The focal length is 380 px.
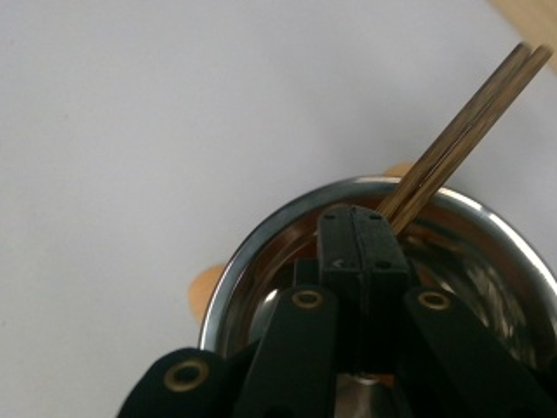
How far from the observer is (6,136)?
0.23 m

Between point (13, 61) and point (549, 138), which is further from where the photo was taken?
point (13, 61)

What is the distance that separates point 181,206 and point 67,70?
0.381 ft

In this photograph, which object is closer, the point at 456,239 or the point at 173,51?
the point at 456,239

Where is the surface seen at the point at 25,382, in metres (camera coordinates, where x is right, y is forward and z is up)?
(-0.121, 0.192, -0.083)

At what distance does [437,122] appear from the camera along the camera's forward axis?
20.8 centimetres

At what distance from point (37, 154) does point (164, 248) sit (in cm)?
9.5

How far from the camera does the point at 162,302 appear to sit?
7.70 inches

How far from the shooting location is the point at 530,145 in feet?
0.65

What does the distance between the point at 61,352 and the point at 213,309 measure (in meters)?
0.10

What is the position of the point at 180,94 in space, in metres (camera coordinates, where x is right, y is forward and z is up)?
(-0.057, 0.228, 0.067)

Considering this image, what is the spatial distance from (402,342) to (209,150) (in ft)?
0.55

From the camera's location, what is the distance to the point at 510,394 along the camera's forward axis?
47 millimetres

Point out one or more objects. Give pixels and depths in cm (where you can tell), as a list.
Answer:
- steel bowl [500,288]: 13.9 cm
- chopsticks [465,122]

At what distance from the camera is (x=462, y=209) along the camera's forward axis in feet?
0.46

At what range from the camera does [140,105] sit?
0.748 ft

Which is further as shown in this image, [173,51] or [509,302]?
[173,51]

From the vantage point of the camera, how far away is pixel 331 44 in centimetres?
22.8
